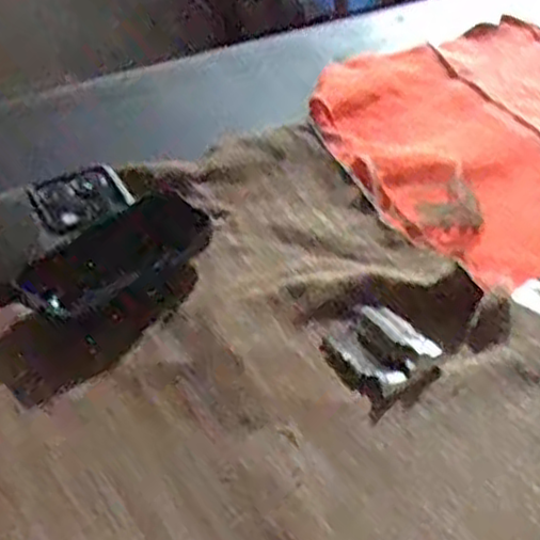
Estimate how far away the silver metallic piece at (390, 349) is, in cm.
42.2
